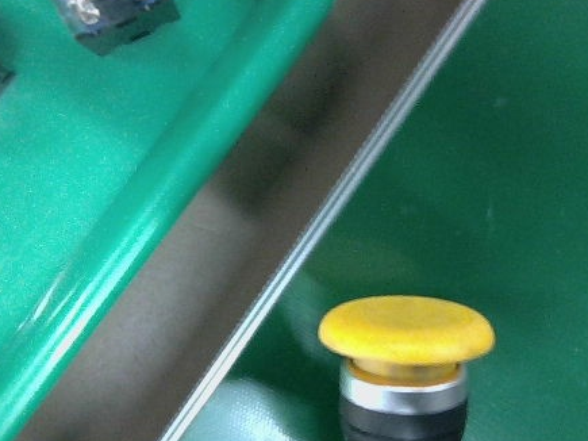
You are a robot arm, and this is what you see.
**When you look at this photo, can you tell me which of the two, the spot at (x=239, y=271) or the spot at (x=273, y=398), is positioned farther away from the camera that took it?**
the spot at (x=239, y=271)

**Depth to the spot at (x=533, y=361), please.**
16.8 cm

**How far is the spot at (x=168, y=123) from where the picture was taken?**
21.9 cm

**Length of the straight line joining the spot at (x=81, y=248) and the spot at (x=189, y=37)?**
8.0 cm

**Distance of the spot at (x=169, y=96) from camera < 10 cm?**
no

